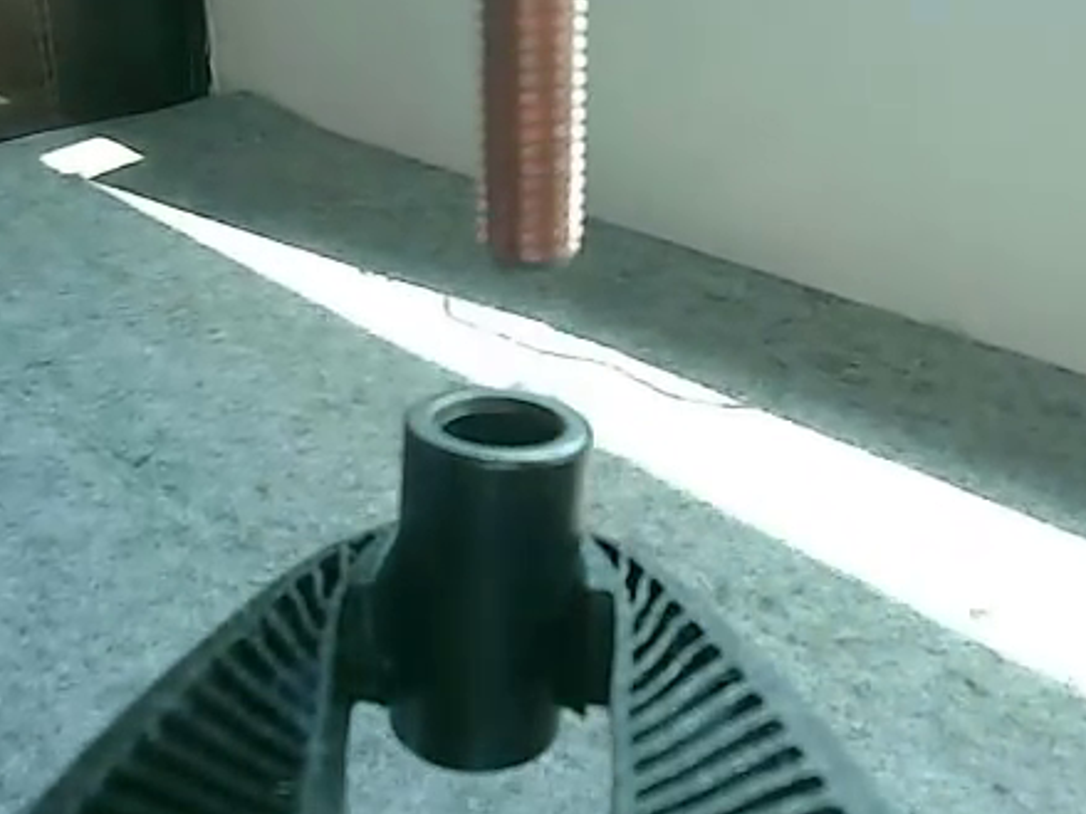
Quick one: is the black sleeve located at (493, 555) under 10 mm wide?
No
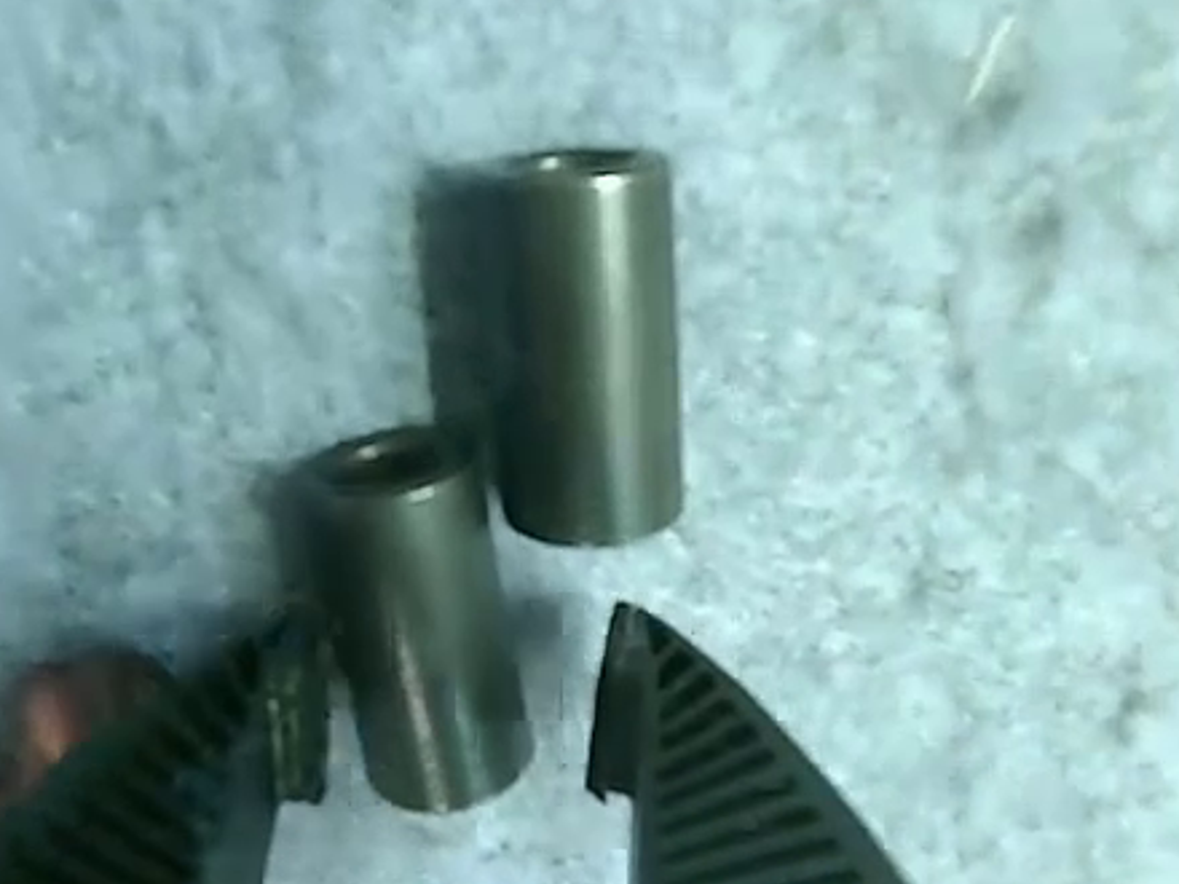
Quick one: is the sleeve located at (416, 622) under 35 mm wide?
Yes
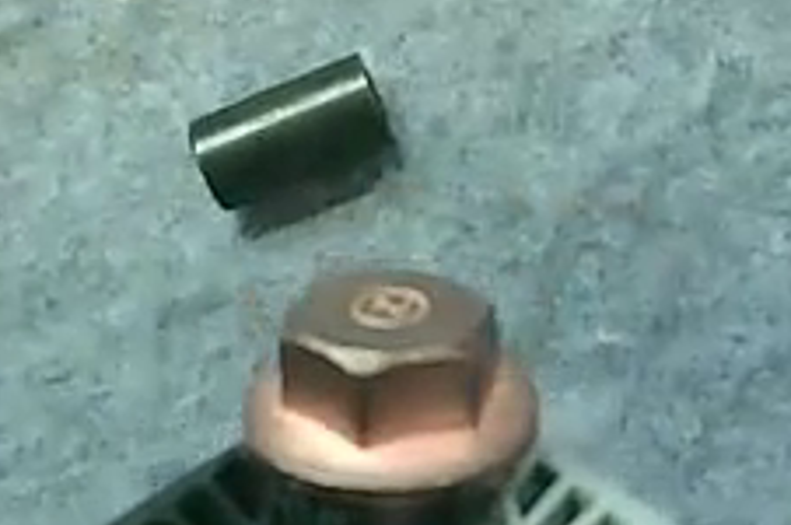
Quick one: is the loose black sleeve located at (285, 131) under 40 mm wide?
Yes
